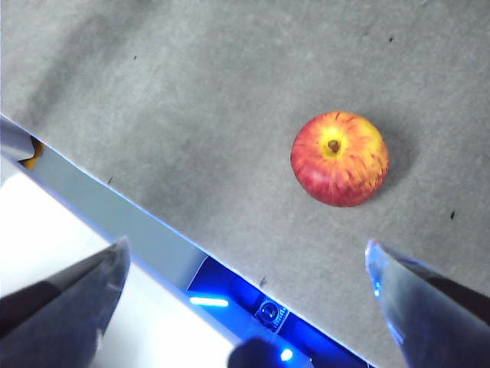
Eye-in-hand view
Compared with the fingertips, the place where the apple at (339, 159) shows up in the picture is higher.
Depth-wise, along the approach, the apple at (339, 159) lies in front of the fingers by 121 millimetres.
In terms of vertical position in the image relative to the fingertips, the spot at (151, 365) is further down.
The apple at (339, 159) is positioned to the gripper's right.
